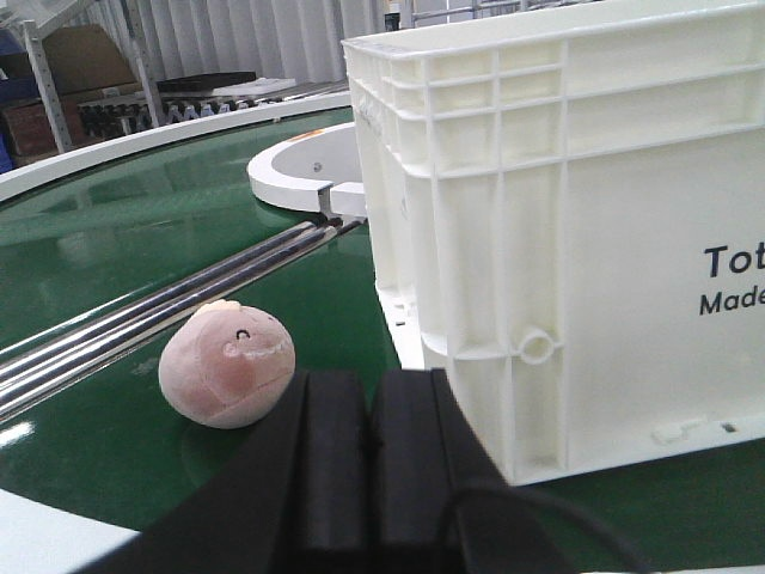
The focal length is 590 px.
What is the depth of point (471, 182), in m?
0.259
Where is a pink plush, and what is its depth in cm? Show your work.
Position in the image: (227, 365)
Opposite edges: (188, 418), (267, 312)
Size in pixels = sqrt((267 - 188)**2 + (418 - 312)**2) = 132 px
Real size ~ 8.0 cm
Depth = focal length * real size / size in pixels = 590 * 8.0 / 132 = 35.8 cm
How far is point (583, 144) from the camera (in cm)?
25.2
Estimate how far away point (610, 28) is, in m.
0.229
